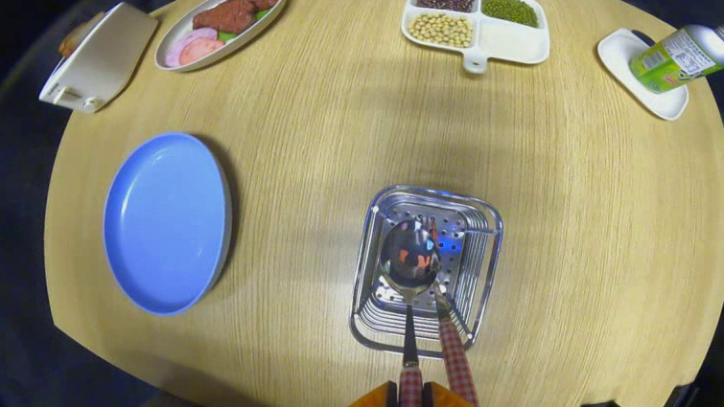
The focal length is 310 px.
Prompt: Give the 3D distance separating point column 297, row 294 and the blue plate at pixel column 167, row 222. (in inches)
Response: Roughly 7.0 inches.

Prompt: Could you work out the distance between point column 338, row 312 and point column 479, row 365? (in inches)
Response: Roughly 5.6 inches.

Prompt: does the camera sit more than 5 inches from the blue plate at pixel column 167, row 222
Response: Yes.

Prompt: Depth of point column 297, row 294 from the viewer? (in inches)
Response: Roughly 10.7 inches.

